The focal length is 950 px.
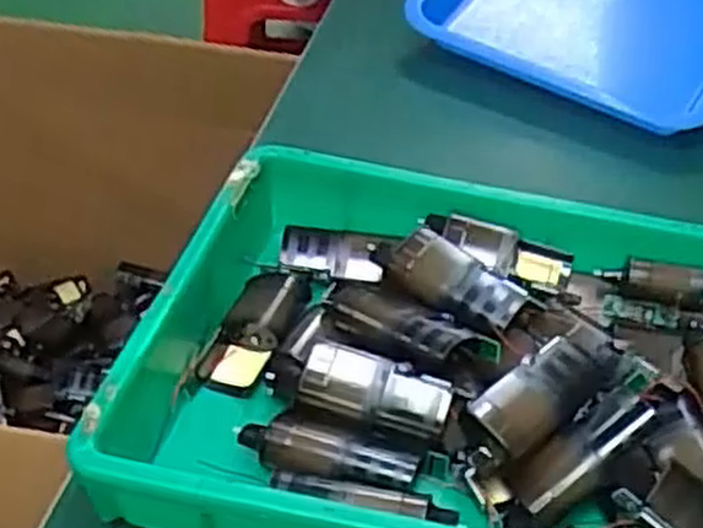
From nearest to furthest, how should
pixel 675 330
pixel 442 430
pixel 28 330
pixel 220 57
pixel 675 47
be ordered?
1. pixel 442 430
2. pixel 675 330
3. pixel 675 47
4. pixel 220 57
5. pixel 28 330

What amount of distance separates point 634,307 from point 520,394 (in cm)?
11.6

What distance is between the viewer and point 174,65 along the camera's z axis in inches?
40.24

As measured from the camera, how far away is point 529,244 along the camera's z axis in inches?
21.72

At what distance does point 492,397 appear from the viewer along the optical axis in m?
0.455

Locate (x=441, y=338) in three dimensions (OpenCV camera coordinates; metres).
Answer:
(0.045, 0.038, 0.478)

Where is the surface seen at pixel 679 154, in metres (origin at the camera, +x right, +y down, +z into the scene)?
(0.247, -0.083, 0.702)

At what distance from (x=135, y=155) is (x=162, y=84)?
87 millimetres

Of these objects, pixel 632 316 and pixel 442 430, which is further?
pixel 632 316

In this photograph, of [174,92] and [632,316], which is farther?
[174,92]

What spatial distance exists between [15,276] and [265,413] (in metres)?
0.808

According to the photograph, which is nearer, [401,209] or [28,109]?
[401,209]

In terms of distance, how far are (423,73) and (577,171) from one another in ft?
0.523

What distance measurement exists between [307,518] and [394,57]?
1.640 feet

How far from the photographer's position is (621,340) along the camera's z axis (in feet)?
1.660

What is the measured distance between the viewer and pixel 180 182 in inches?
42.47

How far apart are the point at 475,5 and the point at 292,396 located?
47.0 centimetres

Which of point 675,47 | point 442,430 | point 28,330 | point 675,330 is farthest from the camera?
point 28,330

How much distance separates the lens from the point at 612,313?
1.769ft

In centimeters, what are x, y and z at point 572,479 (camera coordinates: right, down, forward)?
(10.3, 10.1, 43.4)

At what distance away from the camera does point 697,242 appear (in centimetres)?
53.3

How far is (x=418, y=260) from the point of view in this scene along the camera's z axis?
522 mm

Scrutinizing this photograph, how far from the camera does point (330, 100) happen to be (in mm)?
838
